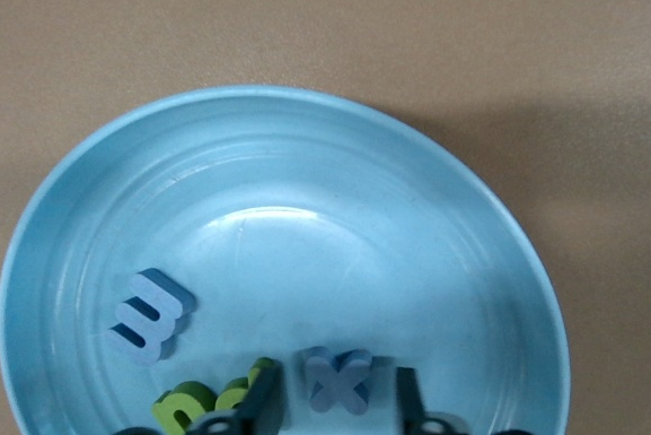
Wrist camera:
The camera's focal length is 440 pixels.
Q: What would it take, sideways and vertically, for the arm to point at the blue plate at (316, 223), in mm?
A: 6 millimeters to the left and 69 millimeters up
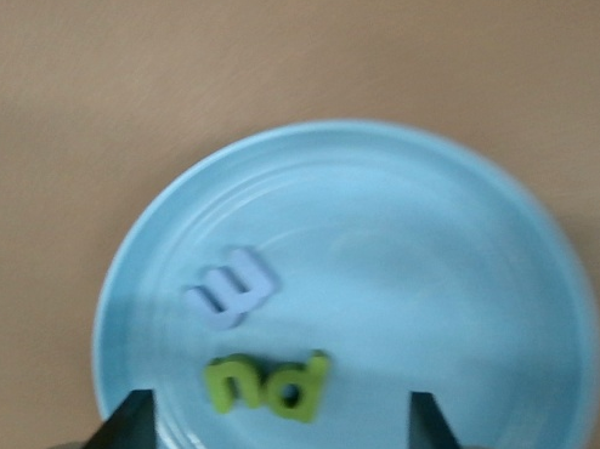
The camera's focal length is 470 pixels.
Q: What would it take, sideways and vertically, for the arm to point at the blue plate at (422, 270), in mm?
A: 58 millimeters to the right and 48 millimeters up
